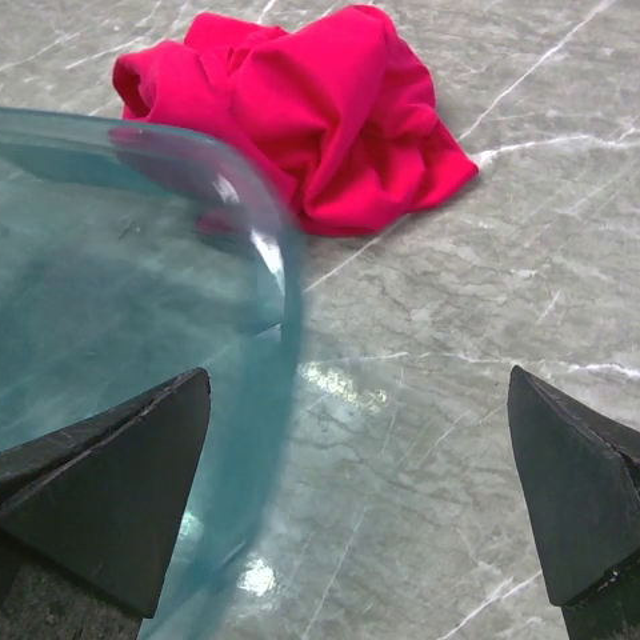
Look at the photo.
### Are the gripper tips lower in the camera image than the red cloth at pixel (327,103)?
yes

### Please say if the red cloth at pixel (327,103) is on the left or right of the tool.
left

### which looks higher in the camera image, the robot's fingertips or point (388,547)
the robot's fingertips

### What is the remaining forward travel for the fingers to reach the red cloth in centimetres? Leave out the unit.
23.9

